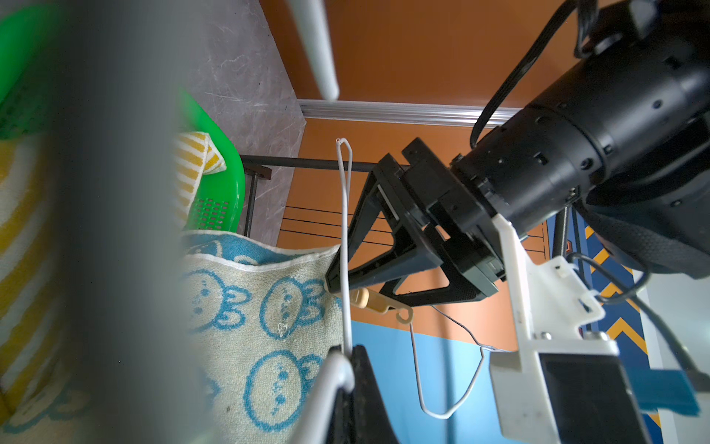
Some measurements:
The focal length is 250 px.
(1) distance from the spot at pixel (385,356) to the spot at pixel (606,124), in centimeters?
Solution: 63.4 centimeters
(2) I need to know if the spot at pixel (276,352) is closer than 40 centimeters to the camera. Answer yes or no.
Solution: Yes
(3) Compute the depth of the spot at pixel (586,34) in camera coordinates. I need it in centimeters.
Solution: 12.9 centimeters
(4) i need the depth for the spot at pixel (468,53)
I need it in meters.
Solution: 0.620 meters
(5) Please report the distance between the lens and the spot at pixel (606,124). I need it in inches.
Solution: 4.7 inches
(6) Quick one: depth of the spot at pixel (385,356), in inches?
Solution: 24.9 inches
